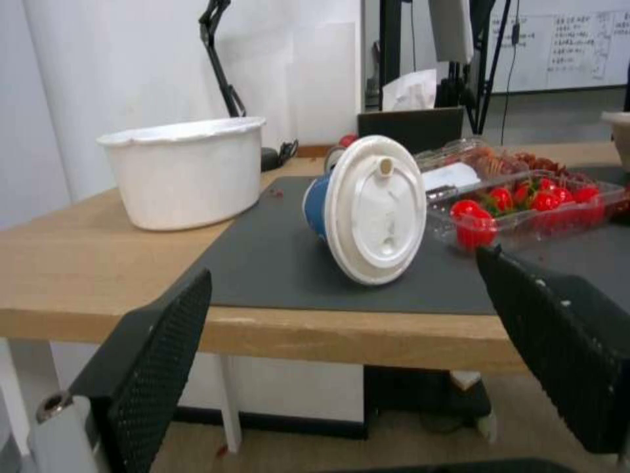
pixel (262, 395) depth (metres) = 1.143
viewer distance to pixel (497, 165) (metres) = 0.448
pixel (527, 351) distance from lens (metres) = 0.090
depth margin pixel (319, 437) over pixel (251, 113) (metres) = 0.281
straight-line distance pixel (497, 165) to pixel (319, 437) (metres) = 0.945
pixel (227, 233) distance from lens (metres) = 0.393
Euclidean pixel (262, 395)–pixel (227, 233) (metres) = 0.863
